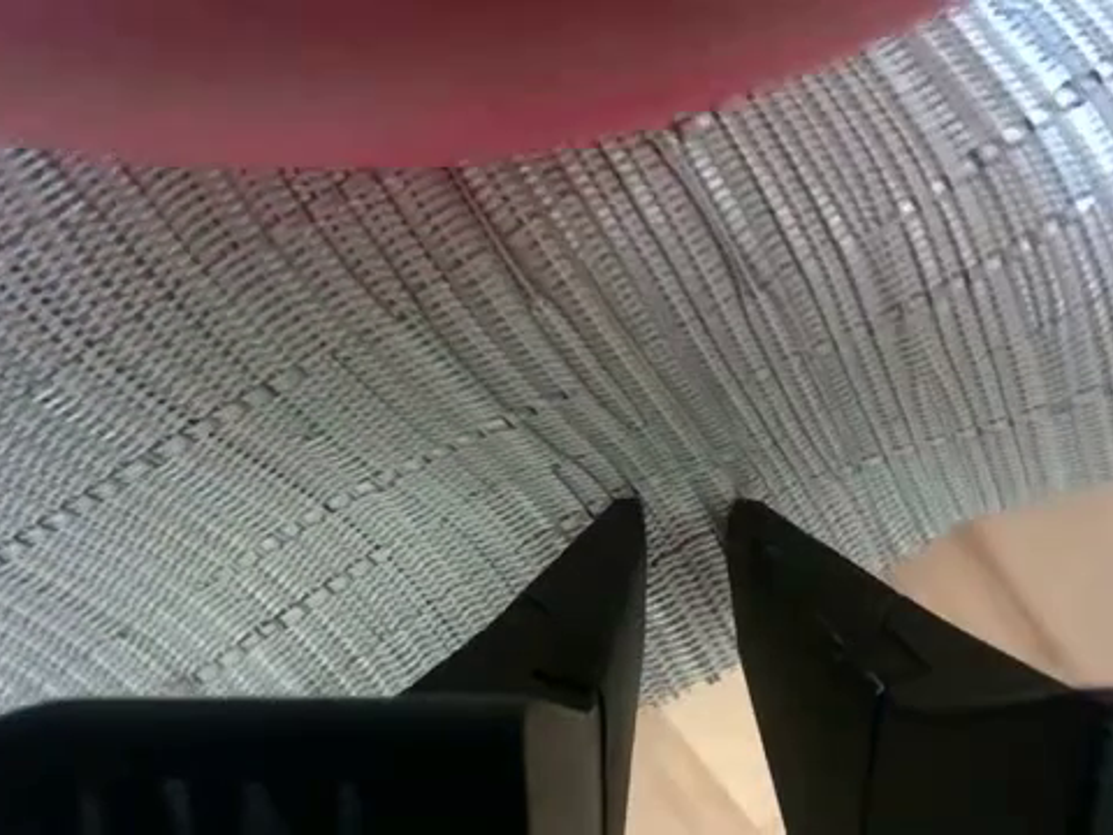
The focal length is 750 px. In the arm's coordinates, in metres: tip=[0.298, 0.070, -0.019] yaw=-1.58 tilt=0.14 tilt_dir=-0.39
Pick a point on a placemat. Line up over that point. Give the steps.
Placemat: at (682, 441)
Spot straight below the gripper: (707, 547)
Offset right in the picture ≈ -0.005 m
Offset up in the picture ≈ 0.018 m
Picture right, in the arm's axes = (cos(yaw), sin(yaw)) = (cos(-1.58), sin(-1.58)) = (-0.009, -1.000)
Picture up, in the arm's axes = (-sin(yaw), cos(yaw)) = (1.000, -0.009)
Move = offset right × picture right + offset up × picture up = -0.005 × (-0.009, -1.000) + 0.018 × (1.000, -0.009) = (0.018, 0.005) m
Goal = tip + move = (0.298, 0.070) + (0.018, 0.005) = (0.316, 0.075) m
Distance to move = √(0.018² + 0.005²) = 0.019 m
Lined up to begin with (within 0.02 m)? 0.019 < 0.02, so yes
